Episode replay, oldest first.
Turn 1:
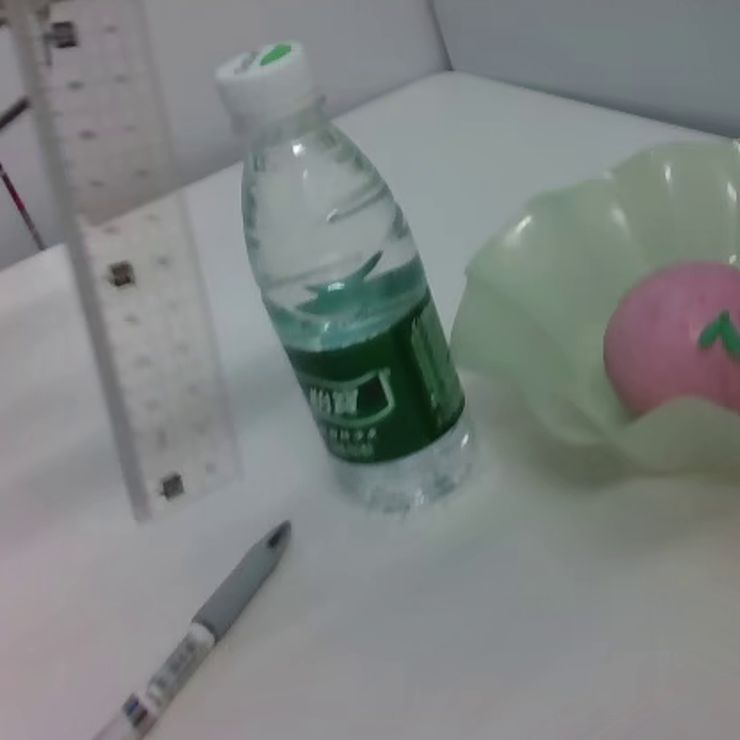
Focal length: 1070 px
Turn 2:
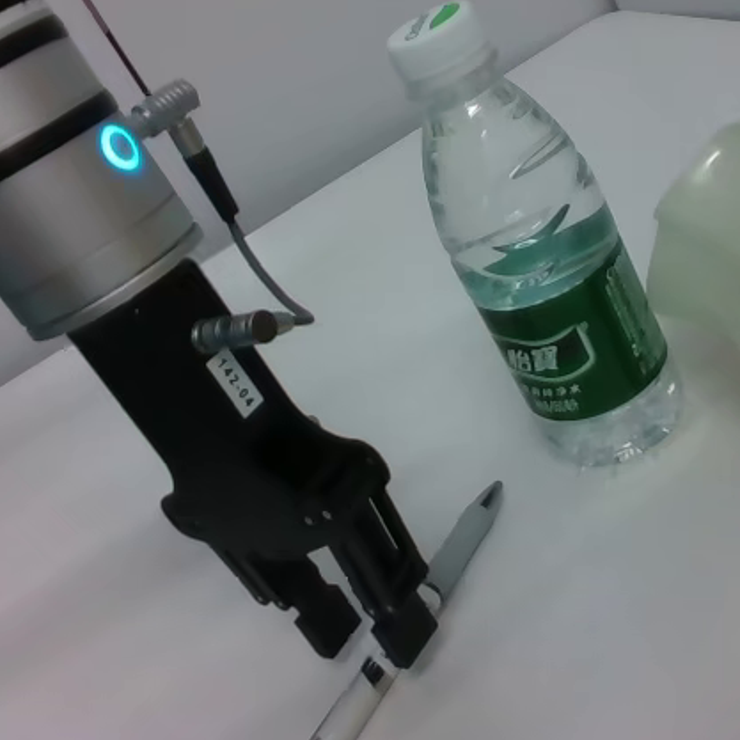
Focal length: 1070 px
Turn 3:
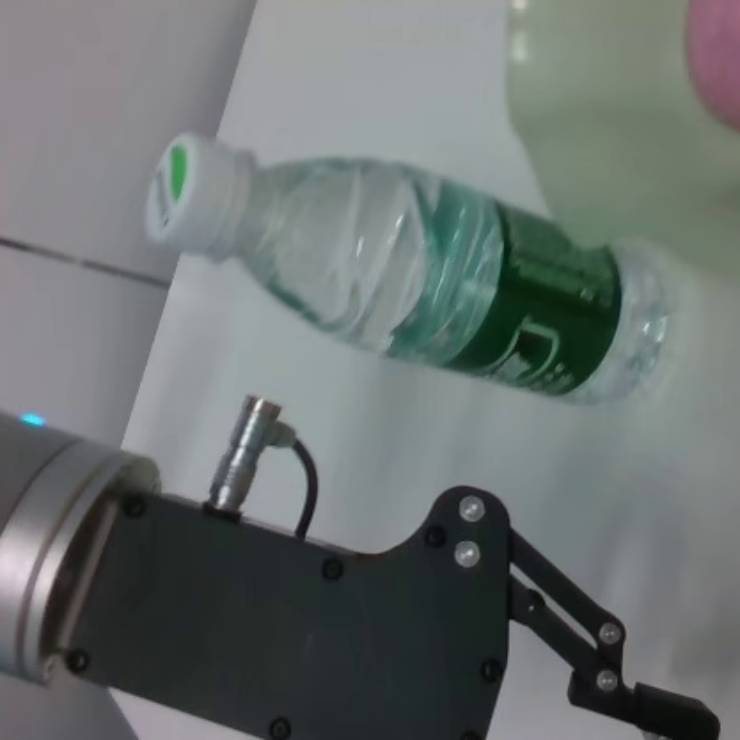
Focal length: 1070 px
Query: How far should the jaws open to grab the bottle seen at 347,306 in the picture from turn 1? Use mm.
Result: 59 mm
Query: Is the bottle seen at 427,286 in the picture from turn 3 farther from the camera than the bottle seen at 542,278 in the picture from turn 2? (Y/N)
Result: N
